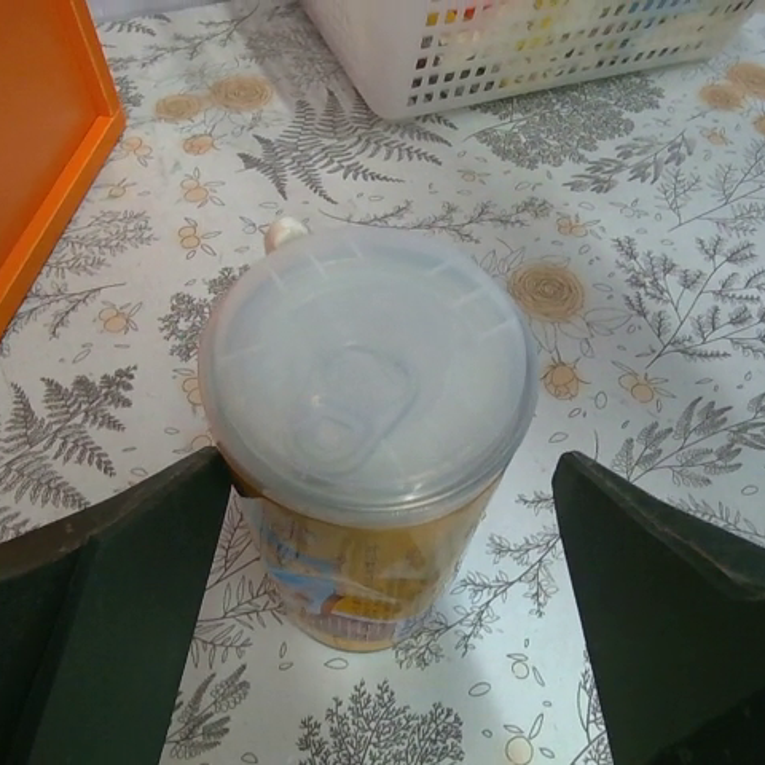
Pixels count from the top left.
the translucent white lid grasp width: 6.2cm
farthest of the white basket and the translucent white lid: the white basket
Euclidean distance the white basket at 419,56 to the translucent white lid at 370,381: 28.4cm
